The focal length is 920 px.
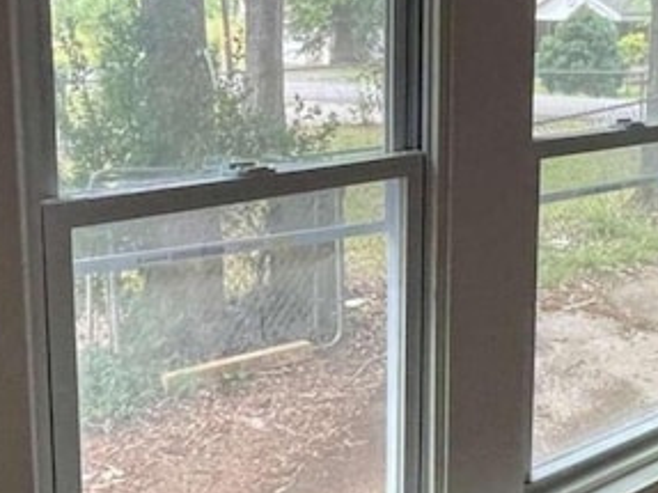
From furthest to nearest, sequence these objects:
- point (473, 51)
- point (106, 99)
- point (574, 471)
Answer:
1. point (574, 471)
2. point (473, 51)
3. point (106, 99)

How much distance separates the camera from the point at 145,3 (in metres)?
1.29

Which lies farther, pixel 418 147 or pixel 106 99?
pixel 418 147

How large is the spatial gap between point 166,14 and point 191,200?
0.27m

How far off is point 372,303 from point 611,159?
68 centimetres

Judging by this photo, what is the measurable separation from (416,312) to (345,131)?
36cm

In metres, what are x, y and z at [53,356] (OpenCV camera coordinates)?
(-0.37, 0.15, 1.30)

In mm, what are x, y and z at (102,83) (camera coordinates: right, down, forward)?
(-312, -226, 1273)

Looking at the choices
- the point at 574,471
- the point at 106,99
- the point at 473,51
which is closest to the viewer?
the point at 106,99

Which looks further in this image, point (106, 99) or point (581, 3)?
point (581, 3)

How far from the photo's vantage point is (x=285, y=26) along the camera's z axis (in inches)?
56.4

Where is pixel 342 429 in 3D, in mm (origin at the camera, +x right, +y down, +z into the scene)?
(26, 321, 1677)

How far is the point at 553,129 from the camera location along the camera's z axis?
5.97ft

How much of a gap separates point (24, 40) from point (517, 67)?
86 cm

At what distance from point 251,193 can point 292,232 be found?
13cm

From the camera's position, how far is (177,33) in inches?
52.3

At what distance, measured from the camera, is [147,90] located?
1.32 m

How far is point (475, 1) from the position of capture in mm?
1530

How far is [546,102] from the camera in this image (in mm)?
1798

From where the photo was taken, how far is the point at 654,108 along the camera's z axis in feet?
6.66

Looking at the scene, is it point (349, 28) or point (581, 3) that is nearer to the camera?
point (349, 28)

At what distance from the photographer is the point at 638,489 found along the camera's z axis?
2.01 metres

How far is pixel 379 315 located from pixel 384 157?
29 centimetres
